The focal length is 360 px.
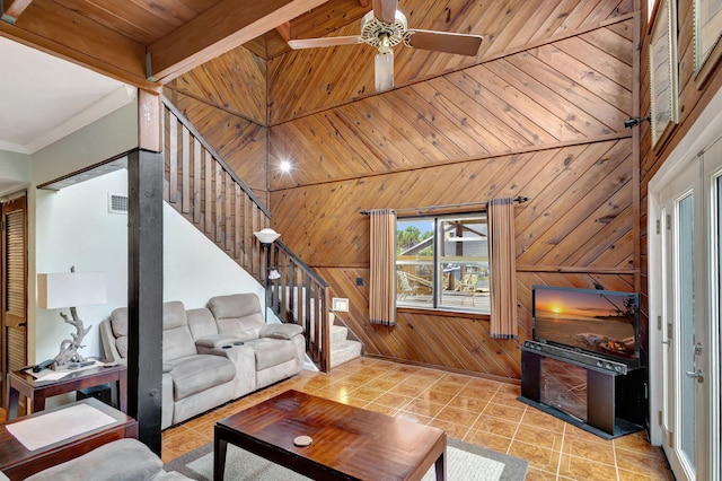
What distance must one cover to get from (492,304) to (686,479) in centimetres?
234

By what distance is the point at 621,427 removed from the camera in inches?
125

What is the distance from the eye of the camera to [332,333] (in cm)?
521

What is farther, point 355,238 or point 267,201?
point 267,201

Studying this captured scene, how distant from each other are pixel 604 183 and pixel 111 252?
5.24 metres

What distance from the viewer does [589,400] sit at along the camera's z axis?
10.5ft

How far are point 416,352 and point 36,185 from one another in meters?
4.55

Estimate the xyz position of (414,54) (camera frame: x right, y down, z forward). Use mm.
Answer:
(761, -2635, 5109)

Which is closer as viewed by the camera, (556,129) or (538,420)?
(538,420)

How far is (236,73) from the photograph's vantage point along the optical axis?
6.31 metres

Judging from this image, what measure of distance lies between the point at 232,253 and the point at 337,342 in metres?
1.97

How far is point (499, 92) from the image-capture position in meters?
4.50

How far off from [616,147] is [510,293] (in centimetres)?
193

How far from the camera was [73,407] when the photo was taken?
231 cm

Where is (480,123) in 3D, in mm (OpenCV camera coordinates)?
(1530, -1501, 4625)

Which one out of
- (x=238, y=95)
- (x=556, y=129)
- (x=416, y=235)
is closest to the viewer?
(x=556, y=129)

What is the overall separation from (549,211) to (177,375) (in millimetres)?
4236

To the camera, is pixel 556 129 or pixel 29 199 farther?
pixel 556 129

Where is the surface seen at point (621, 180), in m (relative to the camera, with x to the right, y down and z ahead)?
(2.75, -0.64, 3.81)

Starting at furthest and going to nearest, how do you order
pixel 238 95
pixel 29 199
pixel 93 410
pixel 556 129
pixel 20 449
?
pixel 238 95 → pixel 556 129 → pixel 29 199 → pixel 93 410 → pixel 20 449

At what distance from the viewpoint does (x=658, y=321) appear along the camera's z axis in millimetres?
2918

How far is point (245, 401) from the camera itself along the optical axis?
12.4 ft

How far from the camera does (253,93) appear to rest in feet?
21.6
